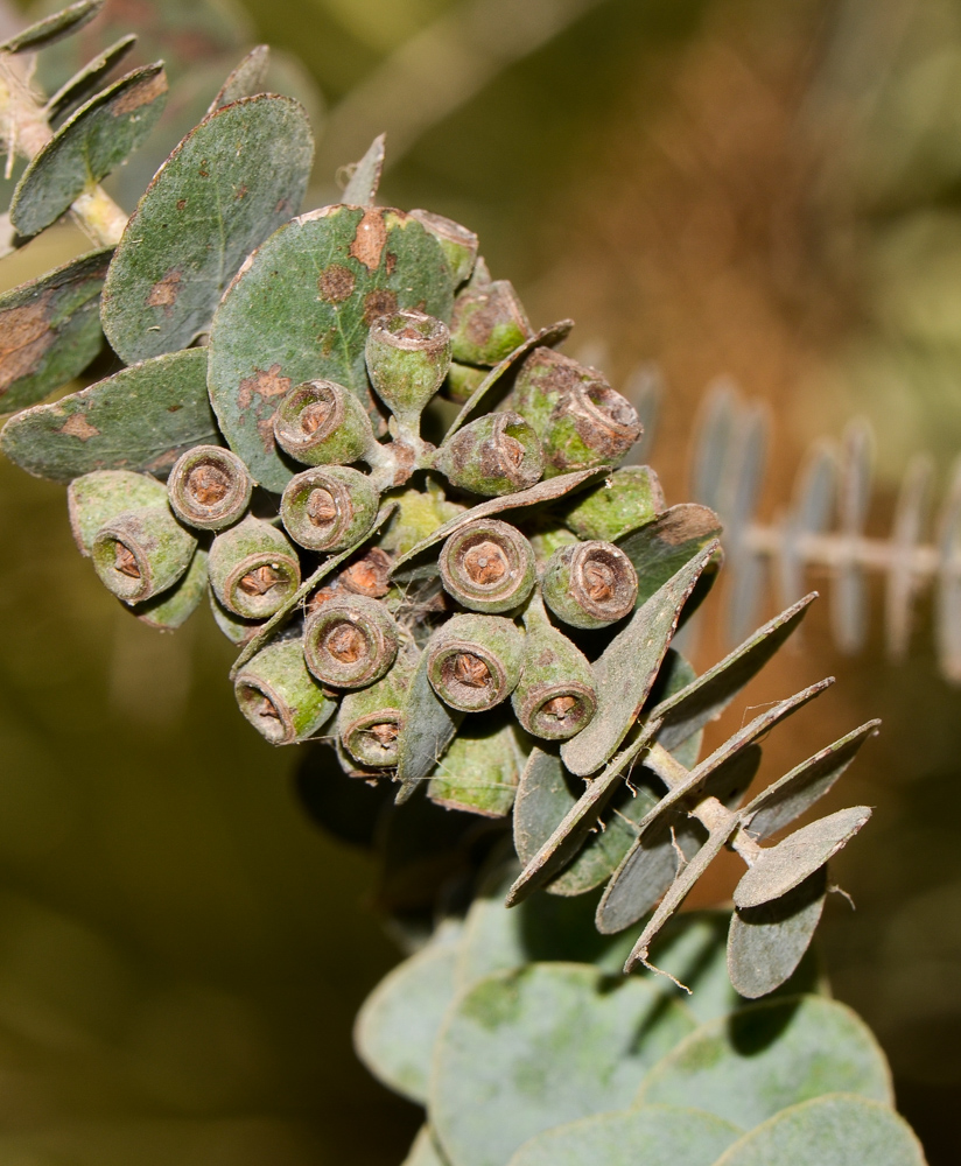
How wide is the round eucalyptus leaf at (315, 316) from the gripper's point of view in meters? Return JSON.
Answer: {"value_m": 0.024}
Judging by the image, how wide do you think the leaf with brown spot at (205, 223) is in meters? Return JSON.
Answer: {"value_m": 0.018}
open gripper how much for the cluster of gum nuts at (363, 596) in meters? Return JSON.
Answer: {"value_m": 0.048}
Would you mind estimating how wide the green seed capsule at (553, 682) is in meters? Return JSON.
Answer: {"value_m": 0.007}
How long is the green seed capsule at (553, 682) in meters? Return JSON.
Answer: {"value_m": 0.012}
